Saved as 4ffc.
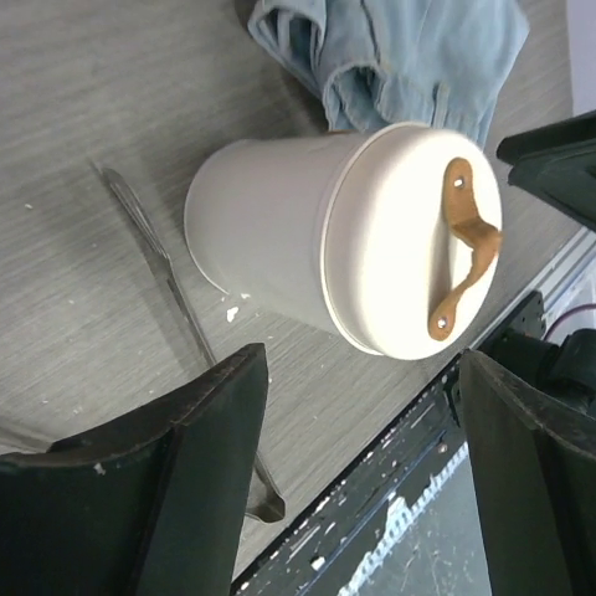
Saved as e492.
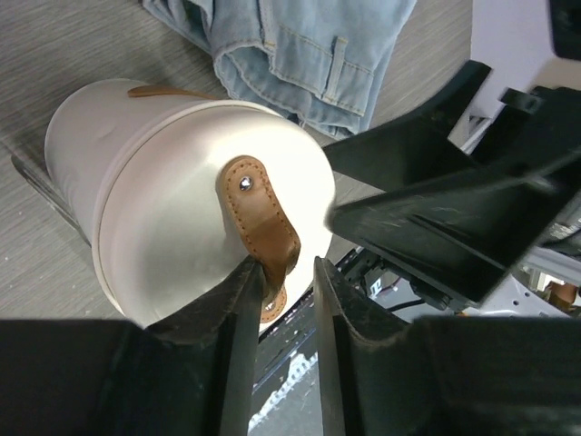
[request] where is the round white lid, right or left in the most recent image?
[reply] Left.
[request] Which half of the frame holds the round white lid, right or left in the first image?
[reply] Right.
